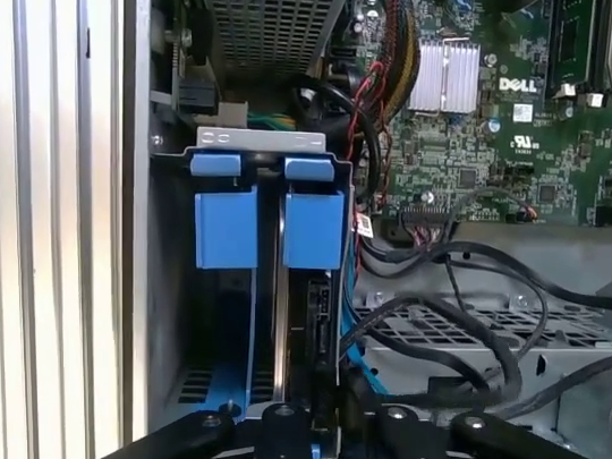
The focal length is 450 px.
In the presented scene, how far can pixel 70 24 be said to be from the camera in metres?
0.29

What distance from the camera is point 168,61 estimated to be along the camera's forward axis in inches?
6.44

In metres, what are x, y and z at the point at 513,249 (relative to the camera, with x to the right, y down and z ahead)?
(0.148, 0.015, 0.324)

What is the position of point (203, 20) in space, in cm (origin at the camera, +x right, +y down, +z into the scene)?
(-4.1, -8.4, 18.2)

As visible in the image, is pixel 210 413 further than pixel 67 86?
No

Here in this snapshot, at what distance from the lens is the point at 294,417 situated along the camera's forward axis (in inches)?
4.11

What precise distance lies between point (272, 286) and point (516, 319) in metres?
0.20

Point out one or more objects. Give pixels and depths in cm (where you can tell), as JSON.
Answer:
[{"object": "disk", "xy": [317, 308], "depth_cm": 16.4}, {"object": "thin blue wire", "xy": [357, 358]}]

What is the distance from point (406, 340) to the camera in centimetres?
23.9

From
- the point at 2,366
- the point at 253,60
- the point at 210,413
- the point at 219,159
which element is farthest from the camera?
the point at 2,366

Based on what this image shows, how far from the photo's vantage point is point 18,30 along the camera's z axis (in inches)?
11.12

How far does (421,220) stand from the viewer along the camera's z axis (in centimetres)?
29.8

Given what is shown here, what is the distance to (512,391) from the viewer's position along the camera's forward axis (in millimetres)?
222

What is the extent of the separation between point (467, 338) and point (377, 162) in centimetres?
10.8

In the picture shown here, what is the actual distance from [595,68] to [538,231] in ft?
0.36

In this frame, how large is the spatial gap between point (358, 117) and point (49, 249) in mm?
221

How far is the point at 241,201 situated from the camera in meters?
0.15

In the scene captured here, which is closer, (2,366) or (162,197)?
(162,197)
